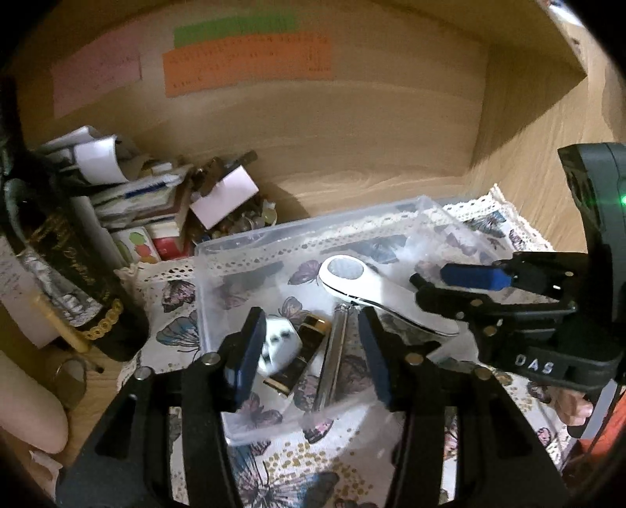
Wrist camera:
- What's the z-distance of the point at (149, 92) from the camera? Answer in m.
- 0.185 metres, roughly.
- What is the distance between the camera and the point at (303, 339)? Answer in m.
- Somewhere near 0.192 metres.
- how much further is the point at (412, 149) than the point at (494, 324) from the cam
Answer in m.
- 0.259 metres farther.
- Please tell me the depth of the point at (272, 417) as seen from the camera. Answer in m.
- The depth is 0.151 metres.
